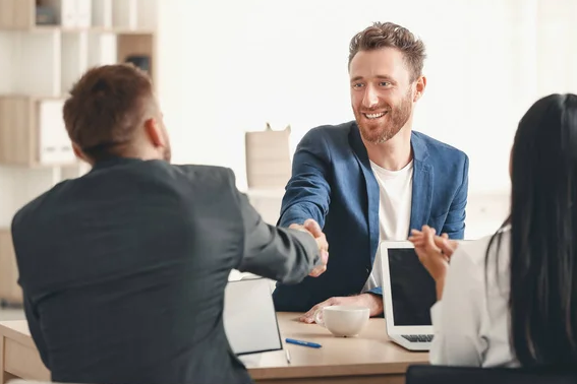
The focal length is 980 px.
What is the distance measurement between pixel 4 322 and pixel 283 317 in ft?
2.43

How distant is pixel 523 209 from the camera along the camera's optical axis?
5.83ft

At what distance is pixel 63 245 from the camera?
5.75 feet

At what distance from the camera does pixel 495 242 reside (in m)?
1.85

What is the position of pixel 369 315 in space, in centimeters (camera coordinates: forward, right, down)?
(268, 22, 34)

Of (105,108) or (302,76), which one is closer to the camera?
(105,108)

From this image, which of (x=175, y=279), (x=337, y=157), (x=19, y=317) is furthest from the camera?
(x=19, y=317)

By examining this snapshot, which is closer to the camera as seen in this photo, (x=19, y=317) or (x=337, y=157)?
(x=337, y=157)

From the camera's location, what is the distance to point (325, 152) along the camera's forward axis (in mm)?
2914

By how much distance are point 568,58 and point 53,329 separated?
18.1ft

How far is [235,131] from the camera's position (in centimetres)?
683

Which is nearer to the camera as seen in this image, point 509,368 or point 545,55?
point 509,368

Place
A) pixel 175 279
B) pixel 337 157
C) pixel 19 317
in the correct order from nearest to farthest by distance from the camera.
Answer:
1. pixel 175 279
2. pixel 337 157
3. pixel 19 317

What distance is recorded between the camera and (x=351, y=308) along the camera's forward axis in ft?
8.00

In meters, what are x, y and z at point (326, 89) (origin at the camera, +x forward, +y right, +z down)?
(6.79, 0.26, -0.71)

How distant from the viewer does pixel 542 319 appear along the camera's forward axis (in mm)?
1750

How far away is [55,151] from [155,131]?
4.77 meters

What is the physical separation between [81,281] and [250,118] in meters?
5.15

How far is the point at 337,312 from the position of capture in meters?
2.40

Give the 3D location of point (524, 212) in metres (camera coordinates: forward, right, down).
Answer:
(1.77, 0.43, 0.04)

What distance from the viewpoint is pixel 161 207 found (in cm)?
174

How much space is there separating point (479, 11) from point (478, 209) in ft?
4.42

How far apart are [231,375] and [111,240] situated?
36 centimetres
